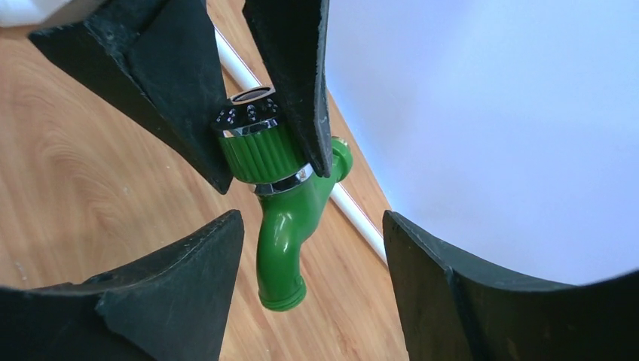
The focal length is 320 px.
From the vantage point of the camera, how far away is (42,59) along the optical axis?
0.261 metres

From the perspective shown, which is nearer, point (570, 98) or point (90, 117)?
point (90, 117)

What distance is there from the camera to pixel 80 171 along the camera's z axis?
0.245m

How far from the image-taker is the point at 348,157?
0.615ft

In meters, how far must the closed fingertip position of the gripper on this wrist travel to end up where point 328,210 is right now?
0.343

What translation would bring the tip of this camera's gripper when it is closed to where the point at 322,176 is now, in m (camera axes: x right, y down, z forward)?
(0.008, -0.019, -0.027)

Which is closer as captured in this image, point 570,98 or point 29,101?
point 29,101

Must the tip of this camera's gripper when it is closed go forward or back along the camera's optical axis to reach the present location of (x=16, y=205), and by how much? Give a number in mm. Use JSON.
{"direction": "forward", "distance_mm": 58}

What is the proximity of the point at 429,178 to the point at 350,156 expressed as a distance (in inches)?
20.42

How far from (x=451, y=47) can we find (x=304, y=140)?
0.604 m

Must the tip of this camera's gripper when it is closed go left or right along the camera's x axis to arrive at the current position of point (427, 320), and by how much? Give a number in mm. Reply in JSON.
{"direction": "right", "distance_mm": 38}

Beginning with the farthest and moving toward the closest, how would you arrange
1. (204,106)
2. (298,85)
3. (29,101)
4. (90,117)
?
1. (90,117)
2. (29,101)
3. (204,106)
4. (298,85)

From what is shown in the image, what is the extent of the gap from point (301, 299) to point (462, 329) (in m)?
0.079

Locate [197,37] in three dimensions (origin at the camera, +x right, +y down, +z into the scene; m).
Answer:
(-0.046, -0.054, 0.123)

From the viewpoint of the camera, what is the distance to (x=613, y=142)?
517 millimetres

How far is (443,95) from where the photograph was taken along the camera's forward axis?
62.4 centimetres

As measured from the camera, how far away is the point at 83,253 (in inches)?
8.82

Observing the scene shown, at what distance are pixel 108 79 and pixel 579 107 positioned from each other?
0.666m

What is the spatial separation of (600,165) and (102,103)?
2.316 feet

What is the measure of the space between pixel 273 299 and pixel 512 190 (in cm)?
60.2

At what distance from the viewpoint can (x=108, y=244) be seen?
0.782 feet

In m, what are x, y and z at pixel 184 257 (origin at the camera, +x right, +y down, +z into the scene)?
(-0.037, 0.022, 0.090)

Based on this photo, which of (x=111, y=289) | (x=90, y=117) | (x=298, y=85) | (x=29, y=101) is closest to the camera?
(x=111, y=289)

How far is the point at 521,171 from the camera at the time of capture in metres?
0.583

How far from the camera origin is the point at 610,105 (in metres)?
0.511

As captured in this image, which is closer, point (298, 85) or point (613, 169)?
point (298, 85)

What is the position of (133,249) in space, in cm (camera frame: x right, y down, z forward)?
(-14.2, 5.5, 25.1)
